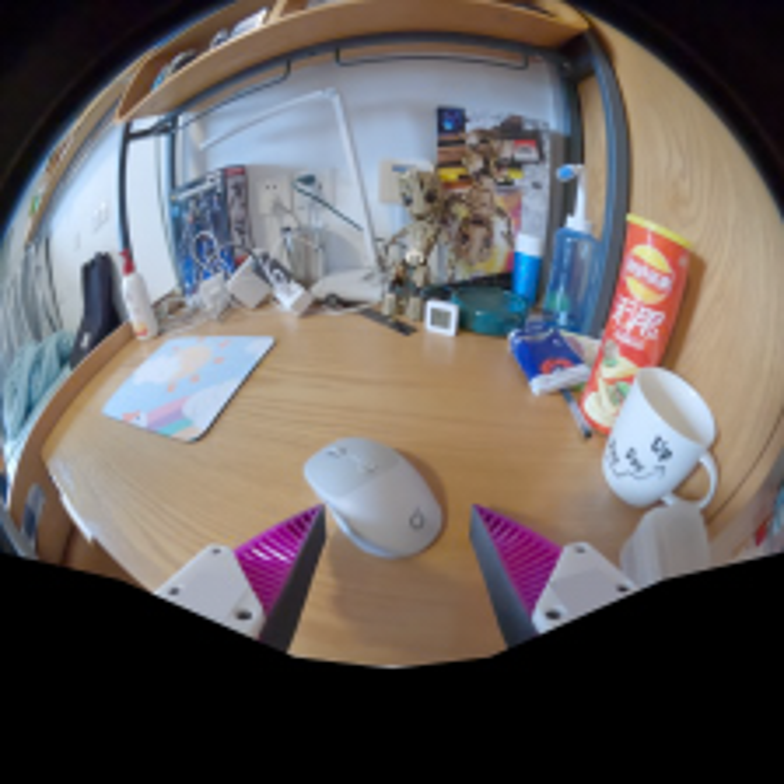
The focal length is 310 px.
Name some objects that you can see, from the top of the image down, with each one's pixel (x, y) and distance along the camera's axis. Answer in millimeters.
- wooden figurine: [421, 194], 381 mm
- blue cylindrical can: [526, 267], 418 mm
- blue pump bottle: [572, 292], 370 mm
- teal glass ashtray: [481, 309], 401 mm
- small white digital clock: [439, 316], 401 mm
- blue snack packet: [544, 355], 325 mm
- colorful mouse pad: [176, 393], 324 mm
- white computer mouse: [383, 505], 179 mm

